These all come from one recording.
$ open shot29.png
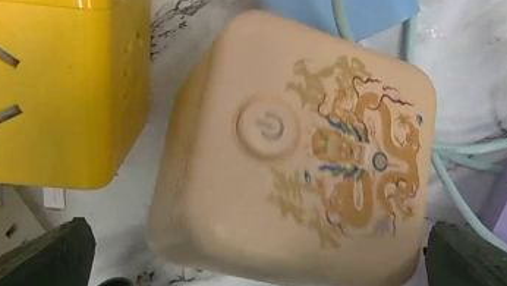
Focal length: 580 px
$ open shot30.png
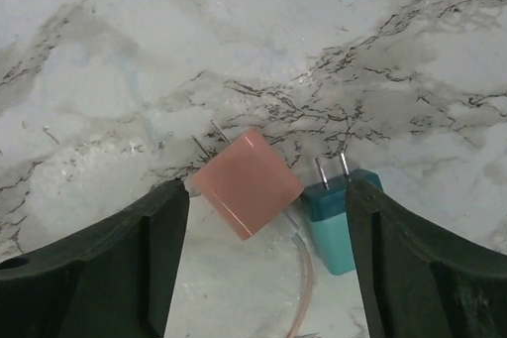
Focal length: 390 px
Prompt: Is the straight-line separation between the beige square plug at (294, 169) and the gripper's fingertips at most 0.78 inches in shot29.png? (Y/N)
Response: N

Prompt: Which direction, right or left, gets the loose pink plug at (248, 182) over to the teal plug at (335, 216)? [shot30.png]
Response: right

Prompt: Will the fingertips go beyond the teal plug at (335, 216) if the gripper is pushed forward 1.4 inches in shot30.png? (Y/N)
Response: Y

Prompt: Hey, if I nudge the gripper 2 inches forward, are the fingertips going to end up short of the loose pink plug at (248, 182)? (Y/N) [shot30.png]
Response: N

